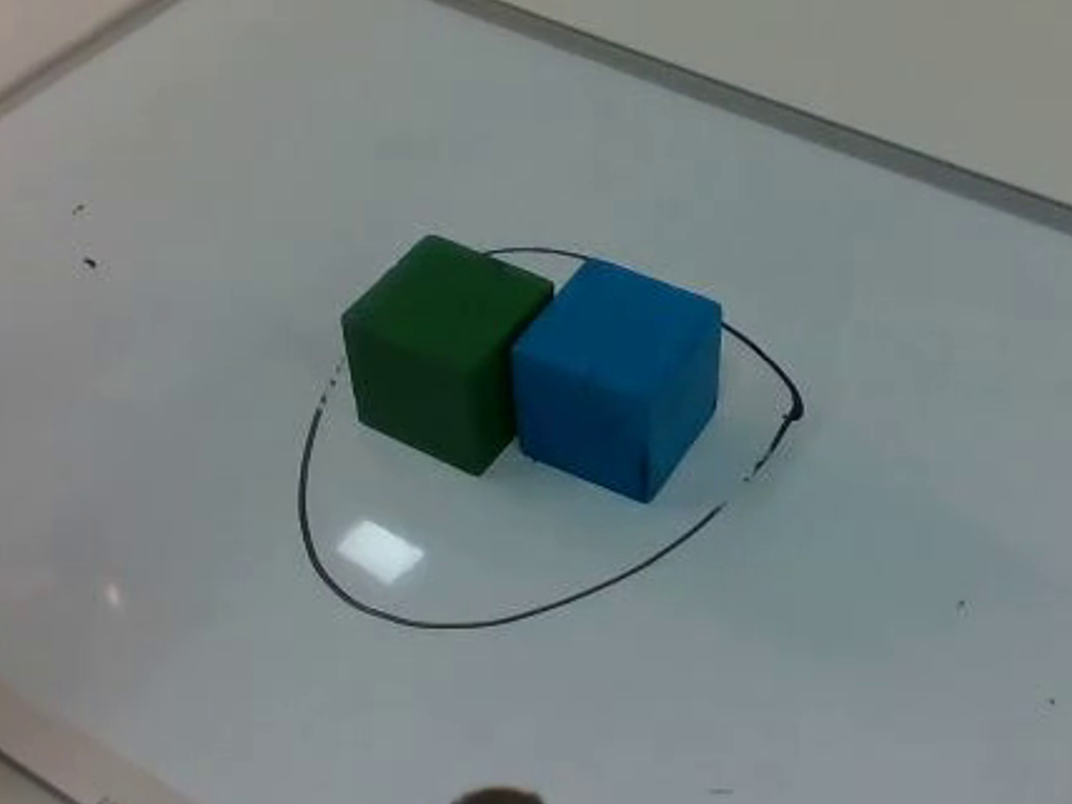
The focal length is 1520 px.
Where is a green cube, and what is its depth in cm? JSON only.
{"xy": [432, 329], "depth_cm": 47.5}
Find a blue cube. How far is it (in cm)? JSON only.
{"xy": [617, 366], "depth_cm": 46.1}
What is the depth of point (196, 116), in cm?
64.0
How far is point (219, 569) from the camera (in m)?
0.480
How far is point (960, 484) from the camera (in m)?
0.504
